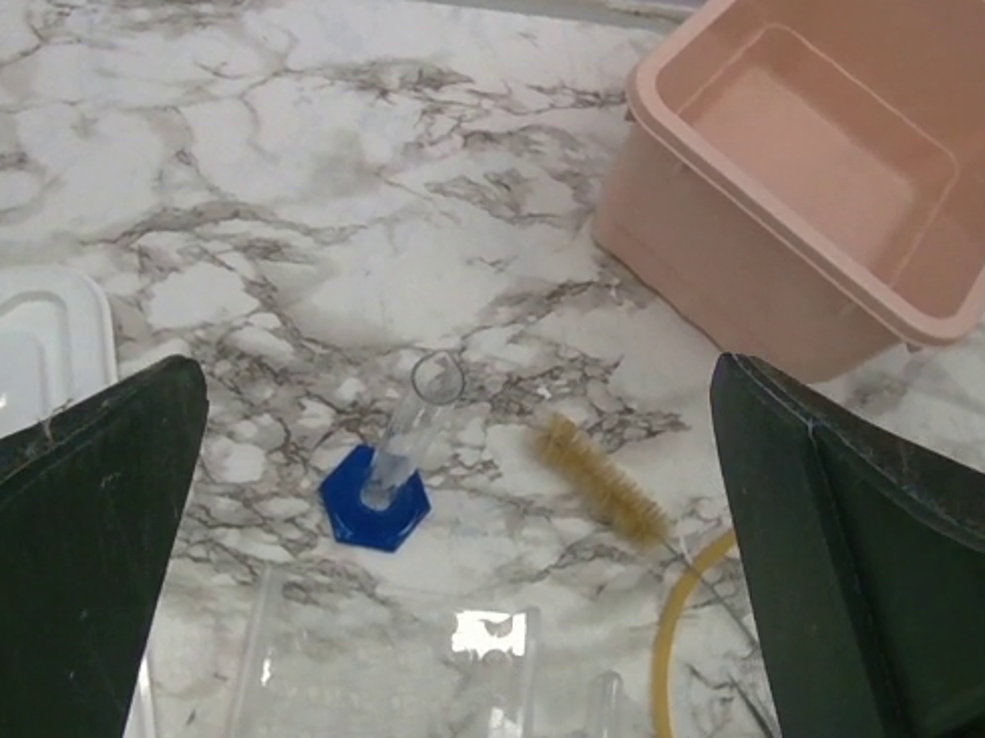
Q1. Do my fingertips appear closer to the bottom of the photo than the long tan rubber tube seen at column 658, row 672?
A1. No

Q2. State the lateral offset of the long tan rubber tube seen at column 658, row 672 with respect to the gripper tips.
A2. Right: 87 mm

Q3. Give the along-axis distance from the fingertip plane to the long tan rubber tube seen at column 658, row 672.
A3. About 45 mm

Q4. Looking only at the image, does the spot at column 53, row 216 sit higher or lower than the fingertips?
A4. Higher

